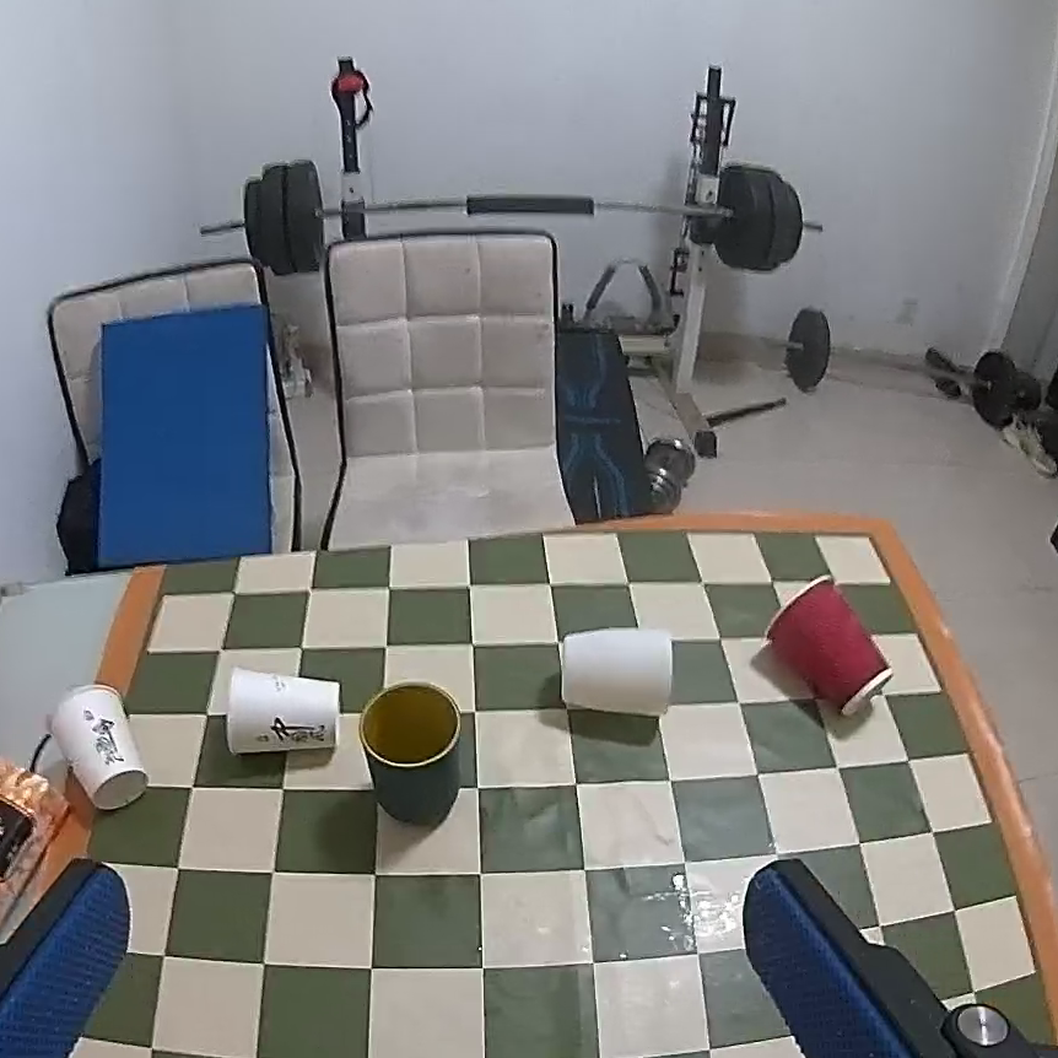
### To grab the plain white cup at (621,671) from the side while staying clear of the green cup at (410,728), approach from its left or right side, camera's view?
right

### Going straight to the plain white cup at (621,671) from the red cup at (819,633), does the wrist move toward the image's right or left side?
left

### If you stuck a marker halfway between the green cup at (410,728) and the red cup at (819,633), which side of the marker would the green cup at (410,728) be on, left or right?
left

